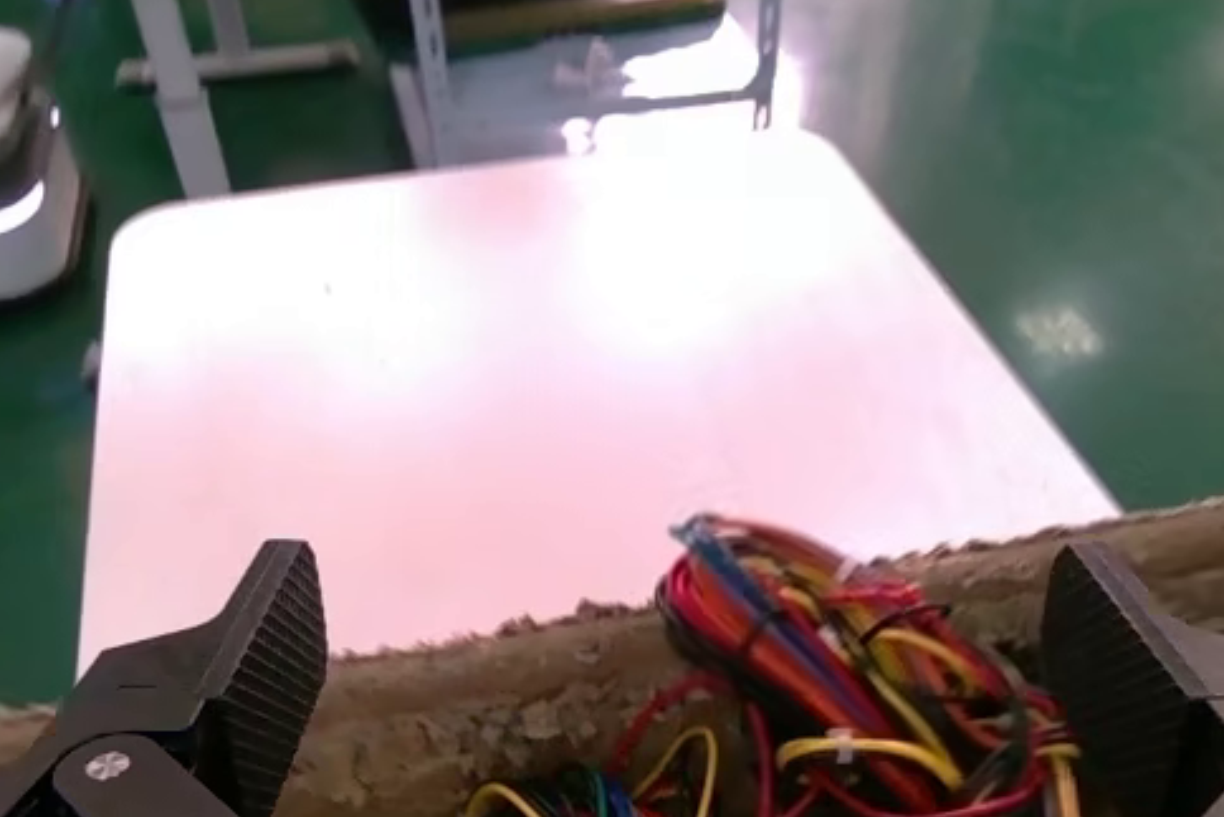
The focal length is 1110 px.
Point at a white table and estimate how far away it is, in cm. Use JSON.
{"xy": [542, 368], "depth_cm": 72.7}
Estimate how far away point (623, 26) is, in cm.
160.7
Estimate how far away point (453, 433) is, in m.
0.69
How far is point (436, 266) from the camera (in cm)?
80.6
